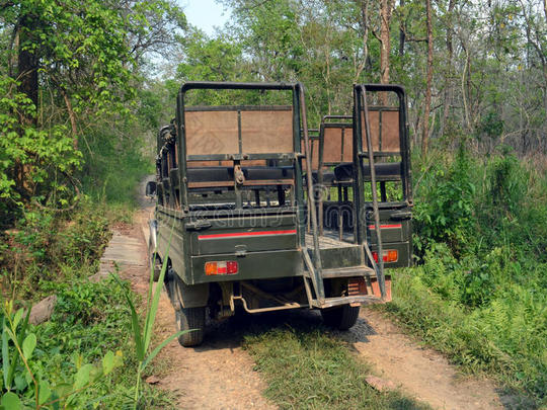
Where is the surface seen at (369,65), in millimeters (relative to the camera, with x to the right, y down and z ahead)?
(4938, -7213, 24320)

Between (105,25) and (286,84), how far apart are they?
745 cm

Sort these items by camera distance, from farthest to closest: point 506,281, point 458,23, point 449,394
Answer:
point 458,23 → point 506,281 → point 449,394

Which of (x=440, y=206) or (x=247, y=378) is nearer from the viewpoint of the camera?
(x=247, y=378)

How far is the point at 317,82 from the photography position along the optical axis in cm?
1791

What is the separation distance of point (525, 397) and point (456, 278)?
2.98m

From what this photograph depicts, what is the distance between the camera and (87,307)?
586 cm

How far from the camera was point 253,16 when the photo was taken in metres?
24.8

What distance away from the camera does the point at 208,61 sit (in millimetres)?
25089

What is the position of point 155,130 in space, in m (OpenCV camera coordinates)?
(-5.40, -3.43, 21.46)

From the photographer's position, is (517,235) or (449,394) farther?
(517,235)

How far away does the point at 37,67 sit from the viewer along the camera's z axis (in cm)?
1116

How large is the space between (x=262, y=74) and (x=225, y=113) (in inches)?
747

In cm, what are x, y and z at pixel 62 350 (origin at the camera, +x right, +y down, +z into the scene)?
(-221, 153, 489)

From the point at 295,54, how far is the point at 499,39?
819cm

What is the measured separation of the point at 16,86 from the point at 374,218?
9.34 m

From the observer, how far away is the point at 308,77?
18.1 metres

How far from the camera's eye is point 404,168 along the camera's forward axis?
16.0 ft

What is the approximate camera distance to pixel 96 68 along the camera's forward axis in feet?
34.5

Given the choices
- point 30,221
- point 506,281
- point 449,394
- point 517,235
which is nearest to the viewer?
point 449,394

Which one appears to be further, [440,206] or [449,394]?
[440,206]

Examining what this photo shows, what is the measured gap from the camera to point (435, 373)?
456 cm

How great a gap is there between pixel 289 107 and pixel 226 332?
109 inches
